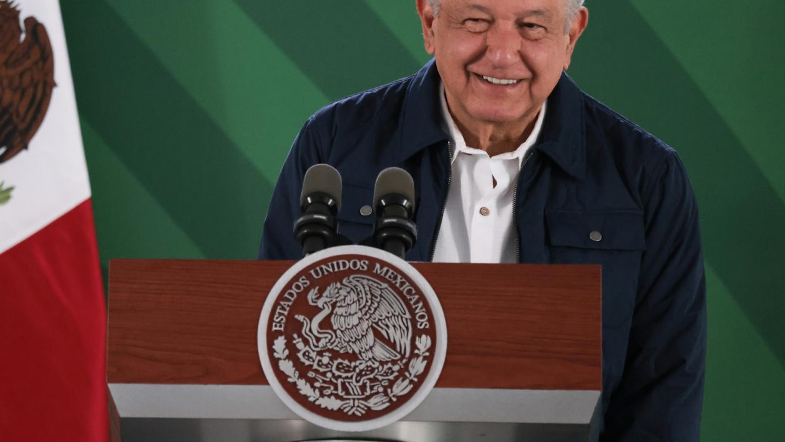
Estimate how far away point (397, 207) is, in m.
7.515
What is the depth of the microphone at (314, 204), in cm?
753.1
